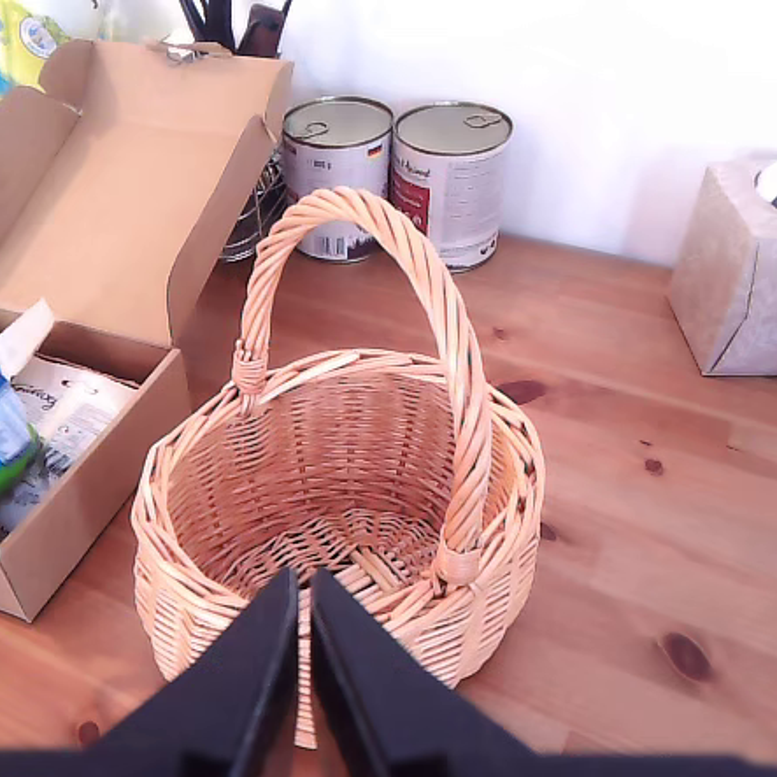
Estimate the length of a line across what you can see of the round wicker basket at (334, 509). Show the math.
Real size ≈ 19.5 cm
Opposite edges: (207, 402), (531, 577)
Size in the image = √((531 − 207)² + (577 − 402)²) = 368 px
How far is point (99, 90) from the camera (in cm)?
70.4
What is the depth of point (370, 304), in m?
0.705
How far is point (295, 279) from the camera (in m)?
0.739
